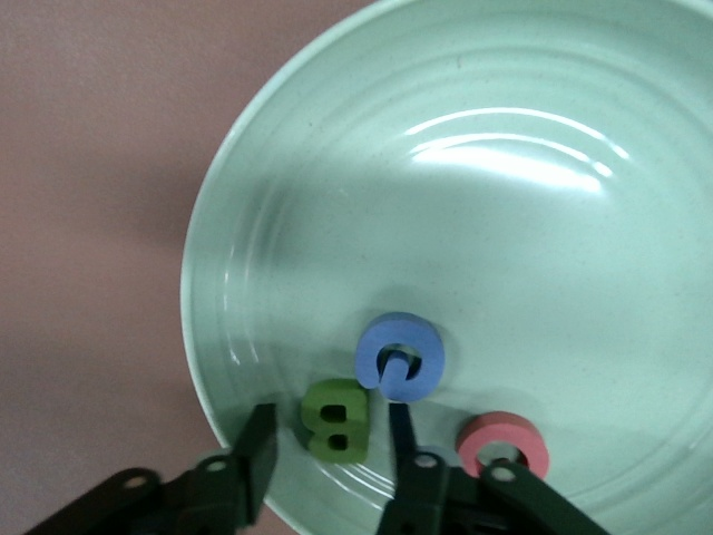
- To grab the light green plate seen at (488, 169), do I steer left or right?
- right
